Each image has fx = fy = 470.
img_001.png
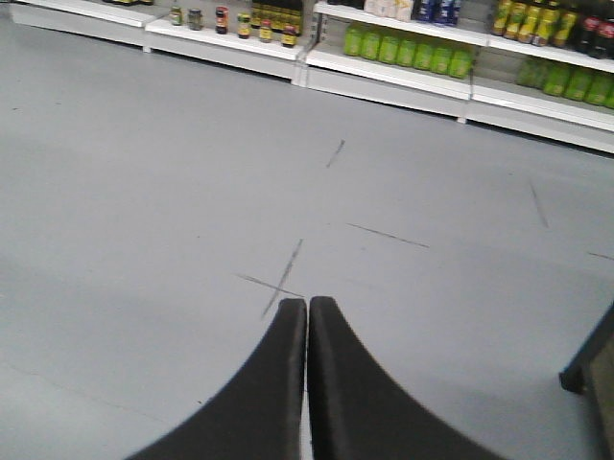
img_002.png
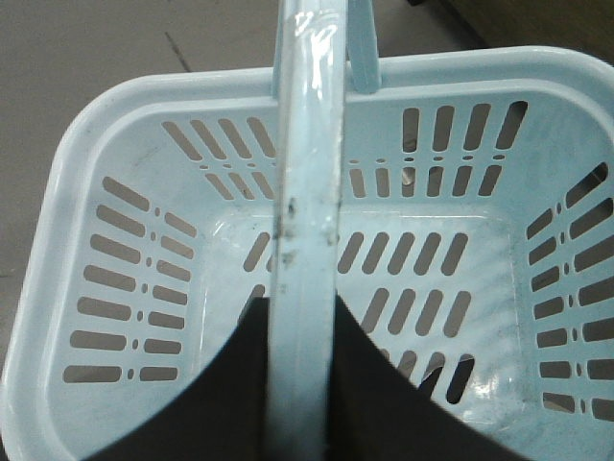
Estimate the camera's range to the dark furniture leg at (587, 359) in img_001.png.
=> 1.18 meters
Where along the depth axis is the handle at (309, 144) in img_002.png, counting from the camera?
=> 0.10 meters
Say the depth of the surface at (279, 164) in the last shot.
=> 0.10 meters
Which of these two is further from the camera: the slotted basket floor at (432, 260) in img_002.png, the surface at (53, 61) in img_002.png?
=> the surface at (53, 61) in img_002.png
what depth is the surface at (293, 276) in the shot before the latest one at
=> 1.44 meters
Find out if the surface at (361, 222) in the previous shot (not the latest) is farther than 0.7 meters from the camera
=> yes
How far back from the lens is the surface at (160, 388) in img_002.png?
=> 0.30 meters
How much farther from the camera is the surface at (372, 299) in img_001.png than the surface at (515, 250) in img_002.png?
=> 1.10 meters
